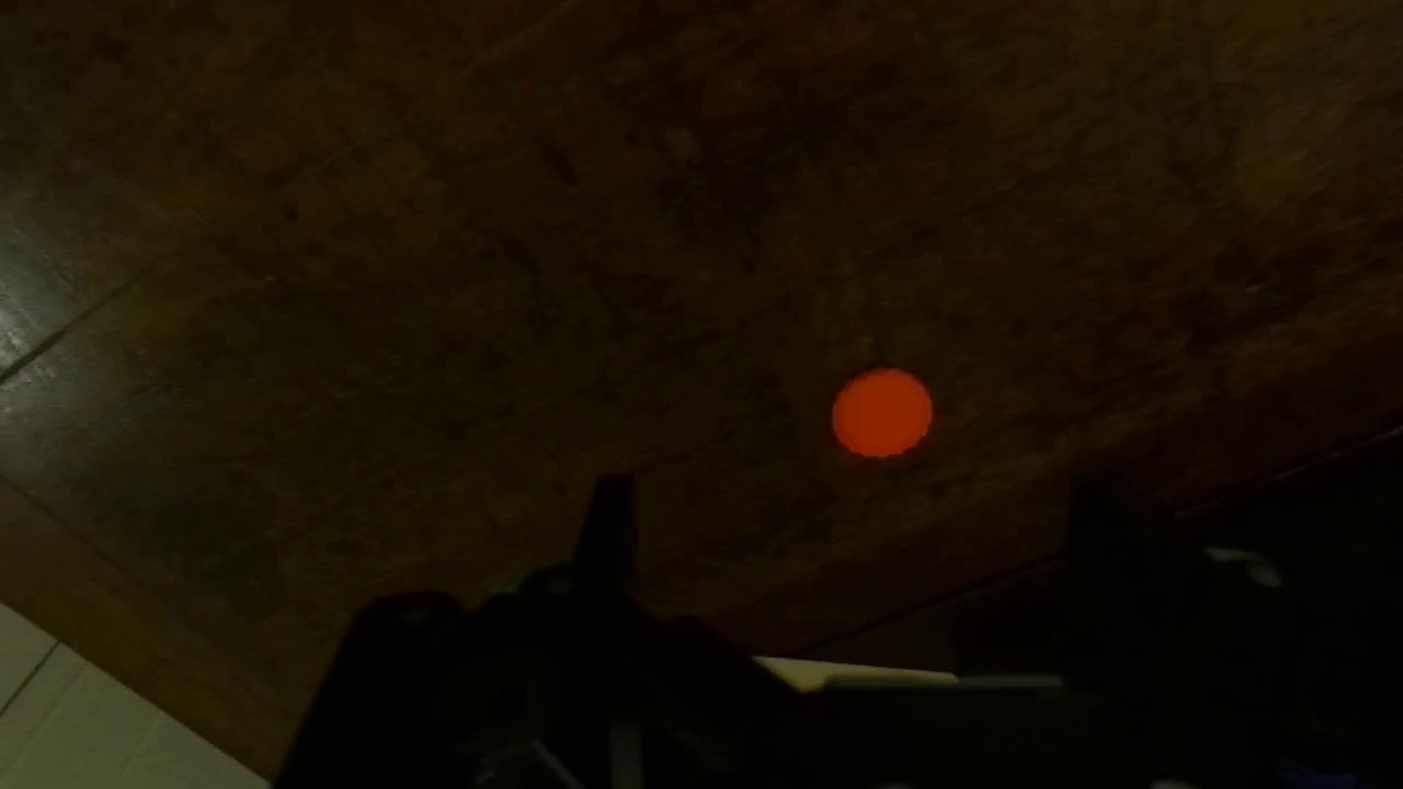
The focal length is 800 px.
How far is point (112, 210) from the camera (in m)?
0.229
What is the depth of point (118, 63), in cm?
20.7
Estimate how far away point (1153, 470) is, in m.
0.273
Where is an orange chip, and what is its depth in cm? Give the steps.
Location: (883, 409)
Edge pixels: (832, 413), (932, 413)
Apparent size = 932 - 832 = 100 px
Physical size ≈ 3.2 cm
Depth = focal length · physical size / apparent size = 800 · 3.2 / 100 = 25.6 cm
